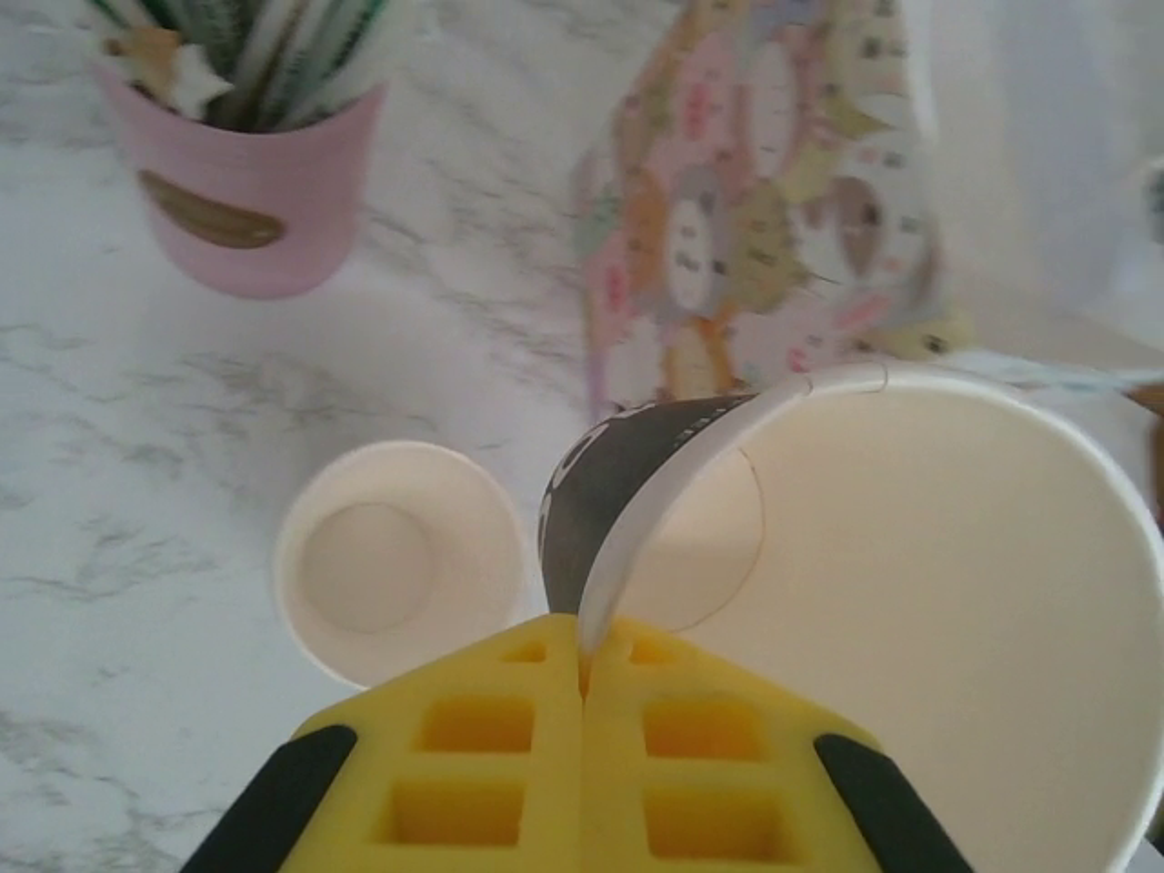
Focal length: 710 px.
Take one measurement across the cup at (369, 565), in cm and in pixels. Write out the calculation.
Real span ≈ 8.6 cm
Endpoints: (279, 605), (512, 504)
Span in the image = √((512 - 279)² + (605 - 504)²) = 254 px
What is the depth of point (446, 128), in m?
0.445
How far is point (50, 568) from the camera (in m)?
0.325
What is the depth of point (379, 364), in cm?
40.1
